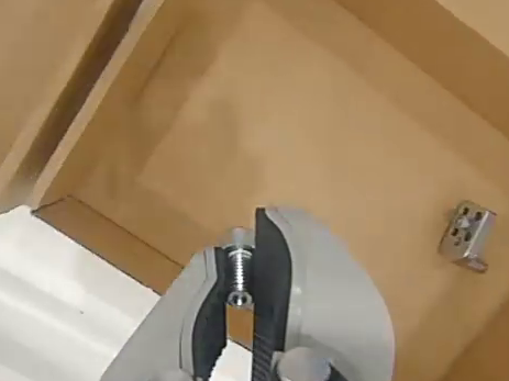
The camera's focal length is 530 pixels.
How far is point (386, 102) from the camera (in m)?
0.35
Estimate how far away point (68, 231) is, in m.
0.30
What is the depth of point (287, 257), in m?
0.11
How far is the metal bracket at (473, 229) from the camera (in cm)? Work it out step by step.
True span ~ 4.1 cm
Edge pixels: (460, 264), (482, 208)
Span in the image = sqrt((482 - 460)**2 + (264 - 208)**2) = 60 px
Depth = focal length * true span / span in the image = 530 * 4.1 / 60 = 36.2 cm
